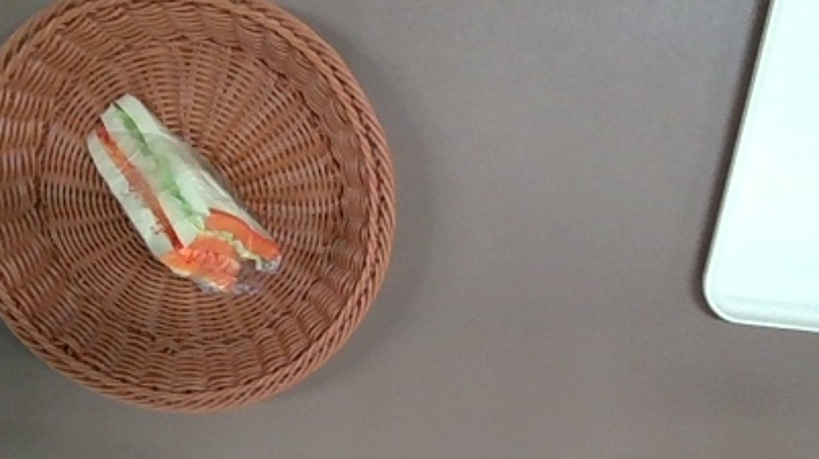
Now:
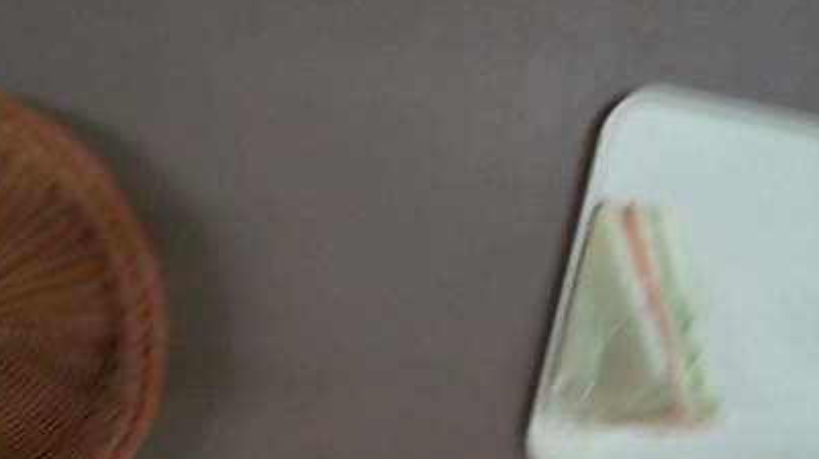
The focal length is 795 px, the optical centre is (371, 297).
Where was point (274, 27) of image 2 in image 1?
out of view
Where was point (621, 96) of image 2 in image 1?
out of view
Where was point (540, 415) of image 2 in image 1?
[714, 262]
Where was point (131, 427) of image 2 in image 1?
[369, 283]
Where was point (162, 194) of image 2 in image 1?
[375, 78]
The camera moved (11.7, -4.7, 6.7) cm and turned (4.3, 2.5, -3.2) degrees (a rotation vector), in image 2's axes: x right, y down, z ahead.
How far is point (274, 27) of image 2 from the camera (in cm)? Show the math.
In image 1: out of view, so can't triangulate
Depth by eye ≈ 48.1 cm
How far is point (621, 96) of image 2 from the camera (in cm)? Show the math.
In image 1: out of view, so can't triangulate
Depth by eye ≈ 49.7 cm
